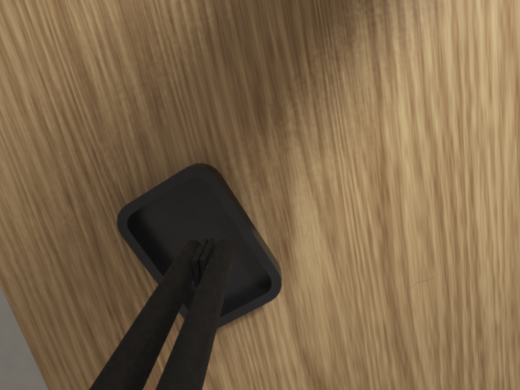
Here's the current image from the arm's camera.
[INFO] the tray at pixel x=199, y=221 forward offset from fingertips along the gripper's axis (cm): 8.1
[INFO] gripper line-up move for the spot at pixel x=347, y=83 (cm): 8.0 right / 8.3 up
[INFO] Tool tip up/down in camera frame to the spot at pixel x=495, y=39: up
[INFO] the spot at pixel x=347, y=83 offset from the gripper tips along pointing direction (cm): 8.1
[INFO] depth to the spot at pixel x=221, y=384 (cm): 26.0
[INFO] the spot at pixel x=495, y=39 lateral offset from jaws (cm): 17.2 right
